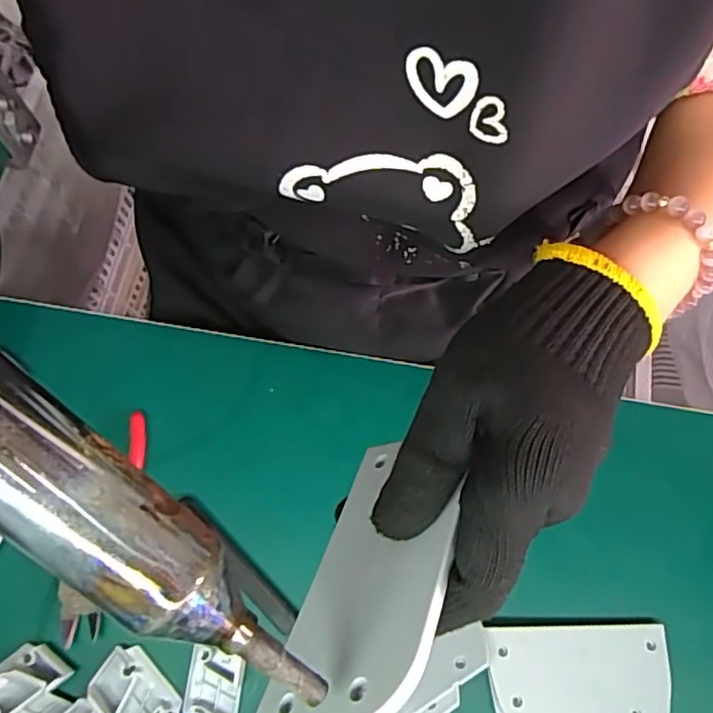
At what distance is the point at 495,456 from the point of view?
199 millimetres

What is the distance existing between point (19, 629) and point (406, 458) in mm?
350

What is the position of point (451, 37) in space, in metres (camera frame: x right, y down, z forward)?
(0.032, -0.103, 0.206)

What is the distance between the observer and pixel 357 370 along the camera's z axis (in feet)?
1.557

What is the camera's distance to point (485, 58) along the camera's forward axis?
205 millimetres

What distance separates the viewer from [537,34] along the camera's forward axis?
0.195 meters

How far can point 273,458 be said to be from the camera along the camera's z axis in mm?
456

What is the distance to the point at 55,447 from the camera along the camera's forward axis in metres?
0.153

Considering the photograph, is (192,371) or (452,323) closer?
(452,323)

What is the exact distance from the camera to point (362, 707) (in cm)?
18.6

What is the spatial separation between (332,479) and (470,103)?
0.977 ft

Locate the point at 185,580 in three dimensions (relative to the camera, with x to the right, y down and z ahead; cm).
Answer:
(-4.3, 5.7, 16.2)

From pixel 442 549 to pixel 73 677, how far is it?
32.7 cm

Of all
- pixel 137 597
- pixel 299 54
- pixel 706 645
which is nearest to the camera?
pixel 137 597

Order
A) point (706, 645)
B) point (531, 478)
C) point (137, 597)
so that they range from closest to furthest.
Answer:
point (137, 597) → point (531, 478) → point (706, 645)

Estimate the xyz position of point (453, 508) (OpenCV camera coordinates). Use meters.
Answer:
(0.035, 0.054, 0.218)

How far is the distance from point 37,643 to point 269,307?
0.268m

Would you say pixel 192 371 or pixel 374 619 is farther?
pixel 192 371

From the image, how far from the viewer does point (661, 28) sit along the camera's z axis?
20.0cm

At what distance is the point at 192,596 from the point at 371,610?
0.238 ft

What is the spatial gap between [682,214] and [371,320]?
22.5cm

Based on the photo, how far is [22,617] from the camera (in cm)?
43.2

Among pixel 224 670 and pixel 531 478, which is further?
pixel 224 670
